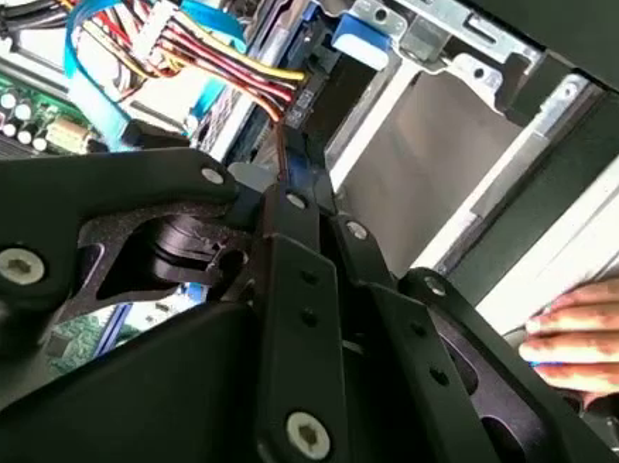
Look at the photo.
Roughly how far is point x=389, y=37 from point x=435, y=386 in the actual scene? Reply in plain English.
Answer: Between point x=389, y=37 and point x=435, y=386, the distance is 11.1 cm.
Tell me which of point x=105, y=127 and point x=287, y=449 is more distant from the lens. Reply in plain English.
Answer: Given point x=105, y=127 and point x=287, y=449, the farther one from the lens is point x=105, y=127.
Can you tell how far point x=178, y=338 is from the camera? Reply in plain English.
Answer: Point x=178, y=338 sits 7.9 cm from the camera.
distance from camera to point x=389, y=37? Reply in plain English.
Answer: The estimated depth of point x=389, y=37 from the camera is 16.3 cm.
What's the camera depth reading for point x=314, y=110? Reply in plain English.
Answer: The camera sees point x=314, y=110 at a depth of 17.6 cm.
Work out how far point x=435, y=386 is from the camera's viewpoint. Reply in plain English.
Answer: The z-distance from the camera to point x=435, y=386 is 8.6 cm.
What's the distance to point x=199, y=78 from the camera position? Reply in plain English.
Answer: From the viewpoint of this photo, point x=199, y=78 is 31.3 cm away.
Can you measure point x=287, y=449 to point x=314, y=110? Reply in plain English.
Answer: The distance from point x=287, y=449 to point x=314, y=110 is 12.9 cm.
